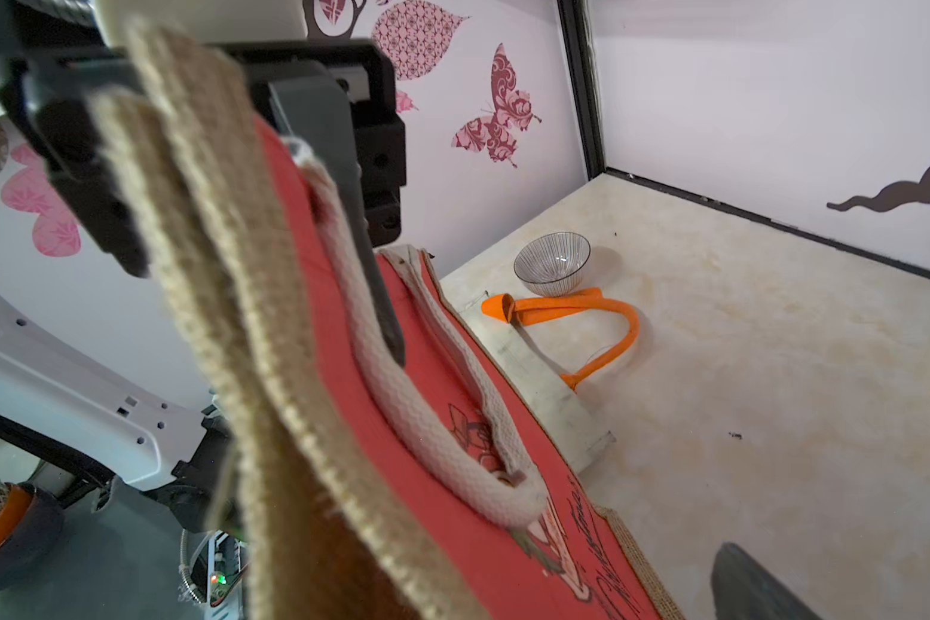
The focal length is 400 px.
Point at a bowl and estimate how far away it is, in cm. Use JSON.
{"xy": [549, 264], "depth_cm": 63.1}
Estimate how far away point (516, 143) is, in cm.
77.9
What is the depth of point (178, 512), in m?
0.390
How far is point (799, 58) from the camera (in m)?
0.487
